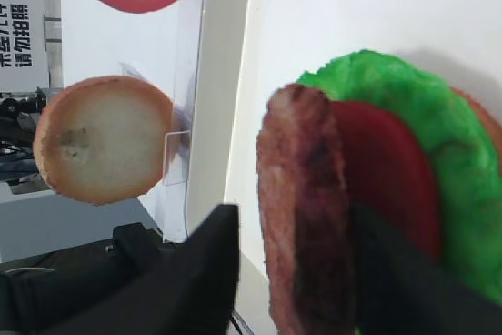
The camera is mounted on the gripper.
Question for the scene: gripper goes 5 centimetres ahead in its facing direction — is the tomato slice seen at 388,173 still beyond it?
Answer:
No
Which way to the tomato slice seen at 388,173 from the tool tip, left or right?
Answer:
Right
